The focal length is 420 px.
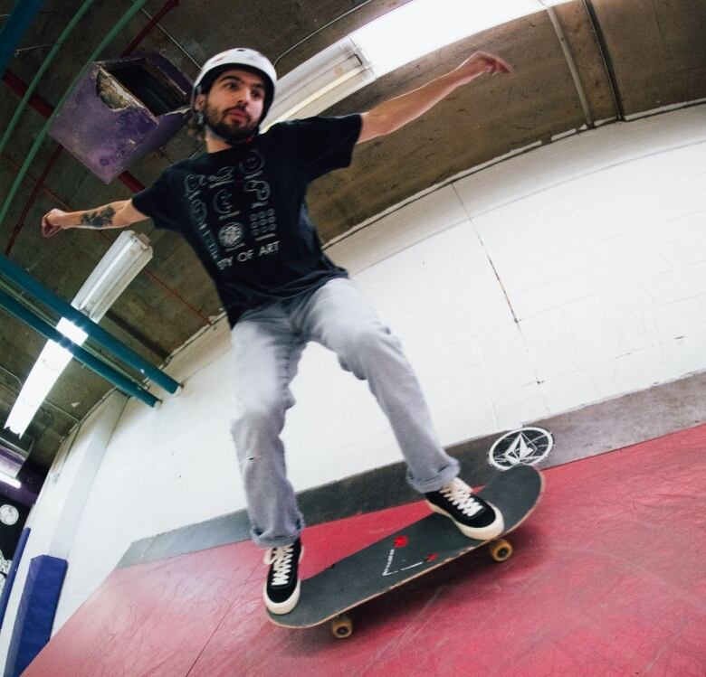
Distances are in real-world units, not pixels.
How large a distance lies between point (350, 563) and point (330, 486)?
2.73 feet

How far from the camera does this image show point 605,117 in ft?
12.0

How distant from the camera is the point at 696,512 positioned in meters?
1.10

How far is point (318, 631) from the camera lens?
129 centimetres

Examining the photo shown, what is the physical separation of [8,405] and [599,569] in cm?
664

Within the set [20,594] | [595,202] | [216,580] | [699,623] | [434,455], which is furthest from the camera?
[20,594]

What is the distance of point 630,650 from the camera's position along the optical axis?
0.84 m

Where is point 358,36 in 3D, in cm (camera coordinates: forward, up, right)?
(285, 205, 4)

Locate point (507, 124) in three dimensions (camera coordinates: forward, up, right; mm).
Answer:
(3721, 1895, 1363)

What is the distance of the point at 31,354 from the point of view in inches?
191

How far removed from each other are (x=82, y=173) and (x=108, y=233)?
1.85 ft

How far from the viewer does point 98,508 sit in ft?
12.3

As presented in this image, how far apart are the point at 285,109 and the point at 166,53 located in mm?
1086

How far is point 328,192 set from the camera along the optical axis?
13.2 feet

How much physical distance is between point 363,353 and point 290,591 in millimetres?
749

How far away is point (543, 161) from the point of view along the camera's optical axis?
11.8ft

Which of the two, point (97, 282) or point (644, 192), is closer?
point (644, 192)

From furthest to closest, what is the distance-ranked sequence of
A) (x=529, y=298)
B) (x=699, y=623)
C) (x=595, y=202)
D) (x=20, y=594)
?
(x=20, y=594), (x=595, y=202), (x=529, y=298), (x=699, y=623)

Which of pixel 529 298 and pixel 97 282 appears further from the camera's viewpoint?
pixel 97 282

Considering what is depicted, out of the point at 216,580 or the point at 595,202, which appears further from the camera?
the point at 595,202

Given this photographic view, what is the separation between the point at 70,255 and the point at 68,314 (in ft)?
2.86

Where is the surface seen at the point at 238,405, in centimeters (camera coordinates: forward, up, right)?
(129, -21, -35)

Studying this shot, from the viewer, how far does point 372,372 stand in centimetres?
121
